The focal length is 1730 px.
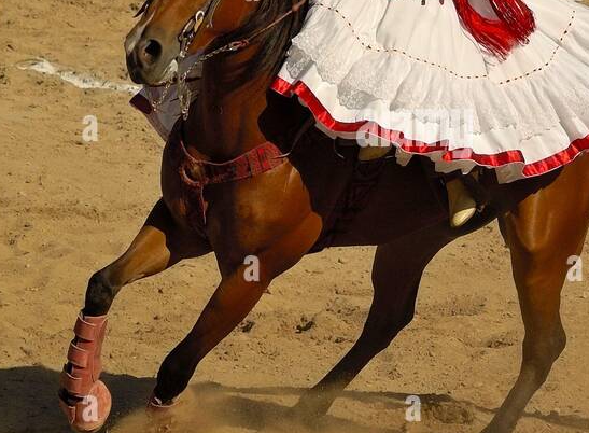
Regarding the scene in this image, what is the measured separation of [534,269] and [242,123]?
1.37 m

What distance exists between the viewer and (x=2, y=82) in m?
10.6

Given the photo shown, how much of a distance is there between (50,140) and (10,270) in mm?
1759

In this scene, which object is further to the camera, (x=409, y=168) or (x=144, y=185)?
(x=144, y=185)

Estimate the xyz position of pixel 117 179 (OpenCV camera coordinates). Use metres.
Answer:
(-0.94, -0.20, 9.29)

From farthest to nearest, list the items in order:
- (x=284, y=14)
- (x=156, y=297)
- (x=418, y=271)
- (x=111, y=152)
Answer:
1. (x=111, y=152)
2. (x=156, y=297)
3. (x=418, y=271)
4. (x=284, y=14)

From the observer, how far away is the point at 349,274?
27.8ft

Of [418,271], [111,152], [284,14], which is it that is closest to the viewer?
[284,14]

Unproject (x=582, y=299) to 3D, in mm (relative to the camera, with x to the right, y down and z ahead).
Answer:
(1357, 395, 8123)

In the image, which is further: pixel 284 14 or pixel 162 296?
pixel 162 296

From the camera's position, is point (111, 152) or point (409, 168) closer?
point (409, 168)

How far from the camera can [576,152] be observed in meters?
6.03

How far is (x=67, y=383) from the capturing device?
575 cm

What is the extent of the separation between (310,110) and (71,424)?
1.36 m

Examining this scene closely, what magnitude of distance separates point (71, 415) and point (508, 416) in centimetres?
163

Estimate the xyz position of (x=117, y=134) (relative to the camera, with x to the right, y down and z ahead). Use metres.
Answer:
(-1.00, -0.47, 9.92)

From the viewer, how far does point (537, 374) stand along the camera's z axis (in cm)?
645

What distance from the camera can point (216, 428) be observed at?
256 inches

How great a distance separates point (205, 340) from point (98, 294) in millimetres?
391

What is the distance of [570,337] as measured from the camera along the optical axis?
7.71 meters

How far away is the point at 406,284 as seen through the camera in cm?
676

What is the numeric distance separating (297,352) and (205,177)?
6.56 feet

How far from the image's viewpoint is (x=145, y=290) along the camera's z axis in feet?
26.7
